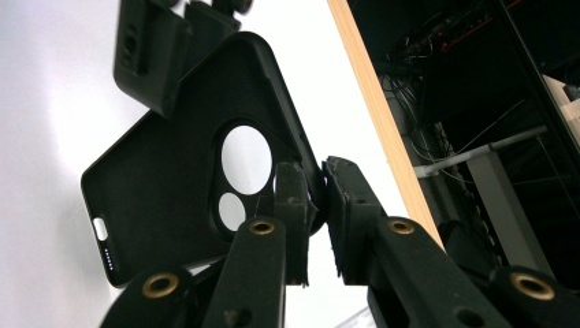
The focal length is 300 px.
Q: Does point (489, 43) lie beyond 300cm of the camera?
A: No.
Q: Depth estimate for point (480, 129), please. Report lengths in centimeters.
A: 165.3
Q: Tell me the distance from the viewpoint to point (339, 70). Report lengths in centimeters.
A: 45.0
